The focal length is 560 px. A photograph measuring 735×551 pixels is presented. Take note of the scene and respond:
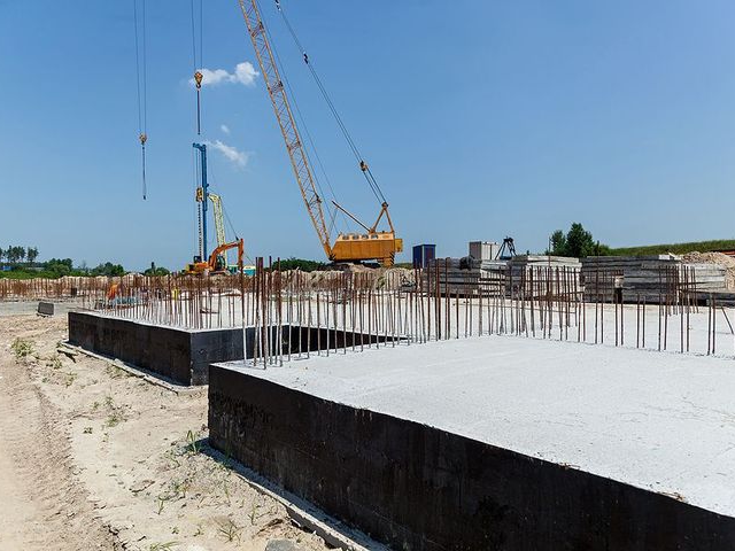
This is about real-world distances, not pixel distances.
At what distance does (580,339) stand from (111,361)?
8960mm

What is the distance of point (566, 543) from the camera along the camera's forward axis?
2562 millimetres

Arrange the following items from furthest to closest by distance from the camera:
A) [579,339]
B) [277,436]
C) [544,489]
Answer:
1. [579,339]
2. [277,436]
3. [544,489]

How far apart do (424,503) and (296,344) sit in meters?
6.49

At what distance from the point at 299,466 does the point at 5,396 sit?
27.0 feet

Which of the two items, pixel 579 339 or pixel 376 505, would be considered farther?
pixel 579 339

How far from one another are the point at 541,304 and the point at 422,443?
644cm

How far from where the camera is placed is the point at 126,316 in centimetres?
1275

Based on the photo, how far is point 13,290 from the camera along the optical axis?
30.8 metres

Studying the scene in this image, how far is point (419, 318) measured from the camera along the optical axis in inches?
403

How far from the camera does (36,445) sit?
7.02 m

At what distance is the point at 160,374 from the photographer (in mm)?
9517

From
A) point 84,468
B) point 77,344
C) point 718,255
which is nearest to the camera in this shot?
point 84,468

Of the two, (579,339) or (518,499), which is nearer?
(518,499)

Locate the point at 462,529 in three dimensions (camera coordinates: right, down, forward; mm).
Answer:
(512, 1374, 3016)

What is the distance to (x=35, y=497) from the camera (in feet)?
17.8

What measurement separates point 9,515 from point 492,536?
179 inches

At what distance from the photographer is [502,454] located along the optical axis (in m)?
2.84

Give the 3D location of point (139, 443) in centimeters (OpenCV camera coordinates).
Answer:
(-267, 197, 651)

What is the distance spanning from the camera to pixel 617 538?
2384mm

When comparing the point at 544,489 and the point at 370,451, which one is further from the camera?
the point at 370,451

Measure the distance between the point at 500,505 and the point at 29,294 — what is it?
110ft

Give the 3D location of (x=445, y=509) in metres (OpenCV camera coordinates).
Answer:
(0.43, 1.31, 3.13)
